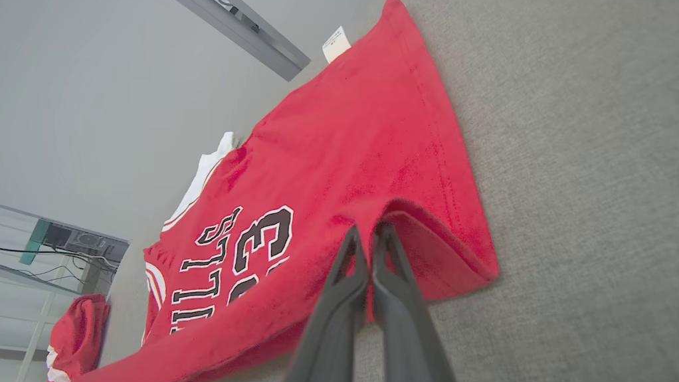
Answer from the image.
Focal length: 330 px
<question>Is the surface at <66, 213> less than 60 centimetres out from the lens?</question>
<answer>Nope.</answer>
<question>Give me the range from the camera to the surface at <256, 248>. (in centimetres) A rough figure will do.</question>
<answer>27 centimetres.</answer>
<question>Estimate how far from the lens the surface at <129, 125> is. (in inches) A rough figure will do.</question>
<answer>32 inches.</answer>
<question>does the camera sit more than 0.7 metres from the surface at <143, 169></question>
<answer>Yep.</answer>
